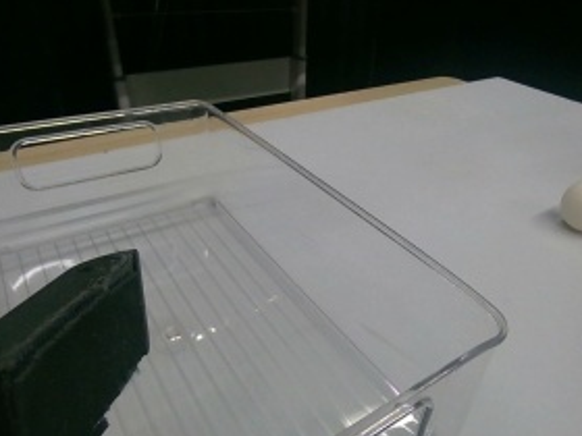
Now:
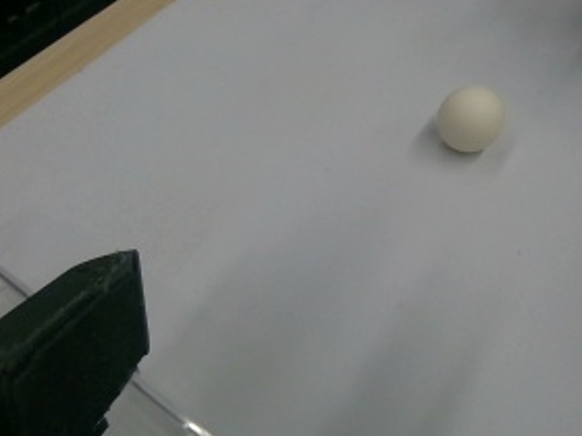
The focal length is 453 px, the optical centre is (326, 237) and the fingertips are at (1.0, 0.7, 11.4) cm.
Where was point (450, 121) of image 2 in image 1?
[570, 202]
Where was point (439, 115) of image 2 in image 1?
[561, 201]
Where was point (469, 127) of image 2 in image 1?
out of view
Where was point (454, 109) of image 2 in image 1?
[575, 192]
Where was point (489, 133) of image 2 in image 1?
out of view
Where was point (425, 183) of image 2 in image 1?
[540, 241]
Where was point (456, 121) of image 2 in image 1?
[576, 202]
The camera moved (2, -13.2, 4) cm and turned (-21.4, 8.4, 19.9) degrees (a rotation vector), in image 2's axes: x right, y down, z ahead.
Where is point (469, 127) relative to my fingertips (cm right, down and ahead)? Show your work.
Same point in image 1: out of view, so can't triangulate
Depth by eye ≈ 26.5 cm
Right of the camera = (x − centre x) × depth ÷ focal length = (469 − 326) × 26.5 ÷ 453 = 8.4 cm
Down from the camera = (y − centre y) × depth ÷ focal length = (127 − 237) × 26.5 ÷ 453 = -6.4 cm
Offset = (right, down, depth) − fingertips = (8.4, -6.4, 26.5) − (1.0, 0.7, 11.4) = (7.4, -7.1, 15.1) cm
Between the fingers? no
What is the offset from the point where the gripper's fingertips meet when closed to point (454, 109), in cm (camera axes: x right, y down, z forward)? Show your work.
Same point in image 1: (575, 192)
Lens distortion: small
Without the rotation = (575, 192) rotated by (21.4, -8.4, -19.9) degrees = (462, -64)
Disparity in y = -64 − 109 = -173 px
Pixels from centre = -64 − 237 = -301 px
Depth = (focal length × move down − pixels from centre × move ahead) ÷ disparity = (453 × (-13.2) − (-301) × 4) ÷ (-173) = (-5979.6 − (-1204)) ÷ (-173) = -4775.6 ÷ (-173) = 27.6 cm
Right of the camera = (x − centre x) × depth ÷ focal length = (454 − 326) × 27.6 ÷ 453 = 7.8 cm
Down from the camera = (y − centre y) × depth ÷ focal length = (109 − 237) × 27.6 ÷ 453 = -7.8 cm
Offset = (right, down, depth) − fingertips = (7.8, -7.8, 27.6) − (1.0, 0.7, 11.4) = (6.8, -8.5, 16.2) cm
Between the fingers? no
